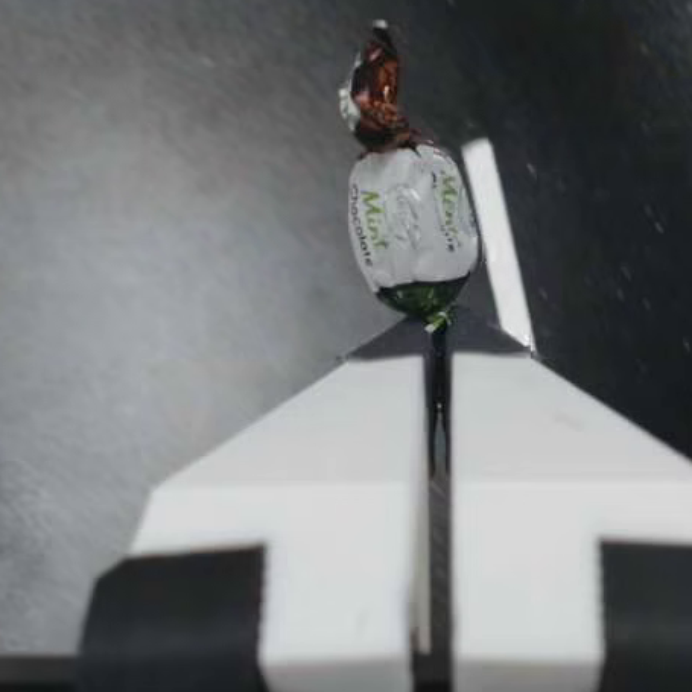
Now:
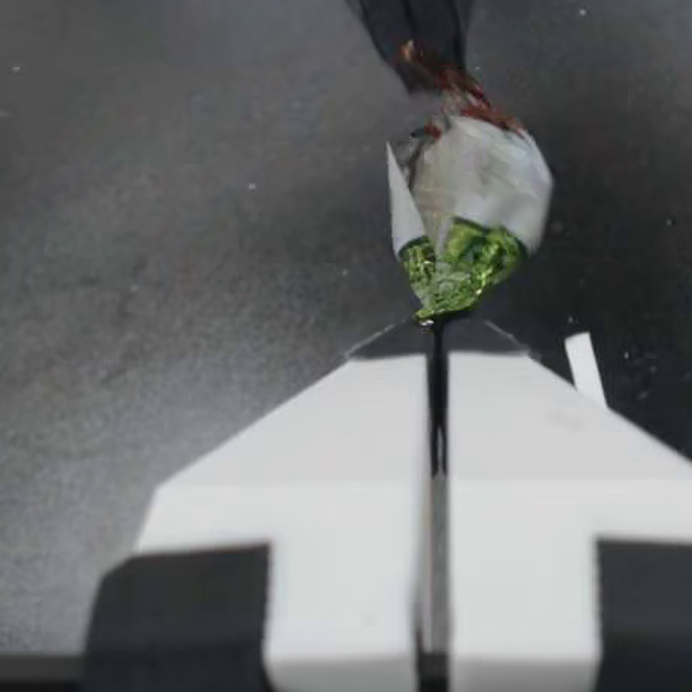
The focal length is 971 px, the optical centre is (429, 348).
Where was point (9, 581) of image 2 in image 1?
out of view
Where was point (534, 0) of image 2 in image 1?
out of view
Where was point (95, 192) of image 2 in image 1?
out of view
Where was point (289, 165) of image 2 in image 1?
out of view
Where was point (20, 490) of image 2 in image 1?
out of view
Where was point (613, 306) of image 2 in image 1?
[519, 110]
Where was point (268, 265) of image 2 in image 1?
[119, 52]
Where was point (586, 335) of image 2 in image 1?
[488, 145]
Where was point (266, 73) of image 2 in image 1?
out of view
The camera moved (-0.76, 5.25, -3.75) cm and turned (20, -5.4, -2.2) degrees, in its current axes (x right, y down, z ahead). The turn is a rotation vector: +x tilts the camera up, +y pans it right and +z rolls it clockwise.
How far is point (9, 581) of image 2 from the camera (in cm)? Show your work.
Same point in image 1: out of view, so can't triangulate
Depth ≈ 39.0 cm
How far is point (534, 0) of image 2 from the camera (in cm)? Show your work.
Same point in image 1: out of view, so can't triangulate
Depth ≈ 42.5 cm
